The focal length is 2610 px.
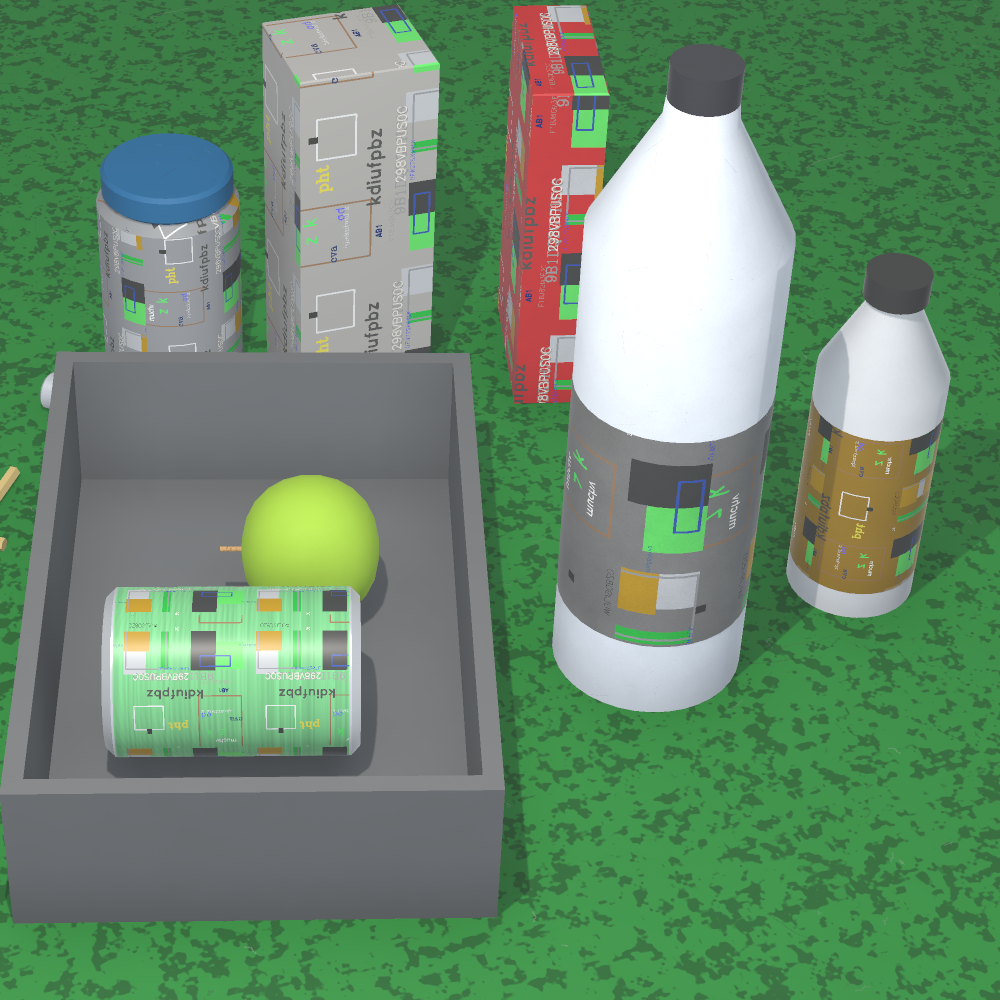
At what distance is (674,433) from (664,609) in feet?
0.320

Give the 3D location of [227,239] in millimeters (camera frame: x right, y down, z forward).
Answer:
(-136, -130, 1301)

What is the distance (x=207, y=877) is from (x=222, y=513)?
0.265 meters

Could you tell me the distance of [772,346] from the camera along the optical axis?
3.579 feet

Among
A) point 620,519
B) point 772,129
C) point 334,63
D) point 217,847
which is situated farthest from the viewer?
point 772,129

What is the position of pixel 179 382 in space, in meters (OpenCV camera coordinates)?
(-0.156, -0.057, 1.270)

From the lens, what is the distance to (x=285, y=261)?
4.335ft

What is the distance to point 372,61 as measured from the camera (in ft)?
4.097

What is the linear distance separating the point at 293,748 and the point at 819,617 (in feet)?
0.906

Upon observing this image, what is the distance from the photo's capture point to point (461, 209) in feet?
4.984

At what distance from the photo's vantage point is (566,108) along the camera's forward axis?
1264mm

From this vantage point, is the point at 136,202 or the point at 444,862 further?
the point at 136,202

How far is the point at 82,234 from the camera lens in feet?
4.859

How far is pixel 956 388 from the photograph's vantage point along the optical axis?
4.600ft

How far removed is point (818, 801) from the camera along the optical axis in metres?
1.154

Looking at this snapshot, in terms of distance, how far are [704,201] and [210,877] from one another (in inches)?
13.36

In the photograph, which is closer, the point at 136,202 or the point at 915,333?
the point at 915,333
